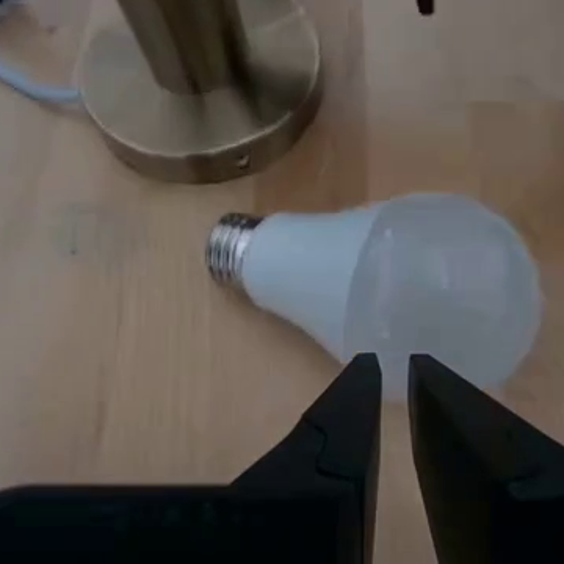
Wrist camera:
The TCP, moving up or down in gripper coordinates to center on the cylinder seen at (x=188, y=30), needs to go 7.9 centimeters up.
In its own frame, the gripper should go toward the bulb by 0.4 centimeters right and 1.4 centimeters up.
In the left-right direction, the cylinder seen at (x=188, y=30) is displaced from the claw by 6.4 centimeters left.
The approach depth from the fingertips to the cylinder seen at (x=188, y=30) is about 9.9 centimeters.
